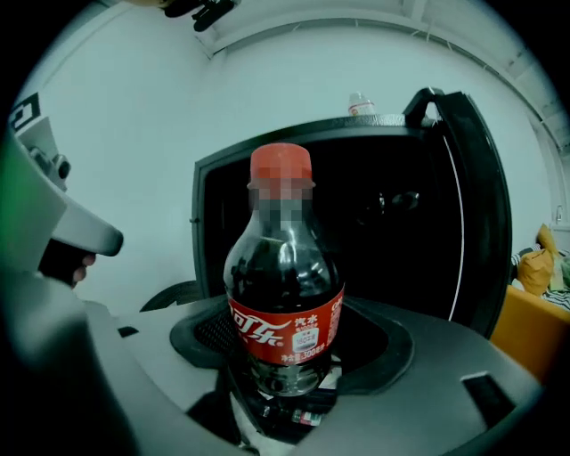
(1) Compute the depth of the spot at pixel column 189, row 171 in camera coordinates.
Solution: approximately 0.677 metres
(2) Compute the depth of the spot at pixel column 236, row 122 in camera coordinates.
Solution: approximately 0.630 metres
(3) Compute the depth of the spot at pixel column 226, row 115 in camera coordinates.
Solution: approximately 0.649 metres
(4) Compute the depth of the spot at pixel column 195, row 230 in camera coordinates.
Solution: approximately 0.200 metres
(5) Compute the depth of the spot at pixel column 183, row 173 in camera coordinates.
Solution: approximately 0.662 metres
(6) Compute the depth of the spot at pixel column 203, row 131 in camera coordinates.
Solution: approximately 0.684 metres
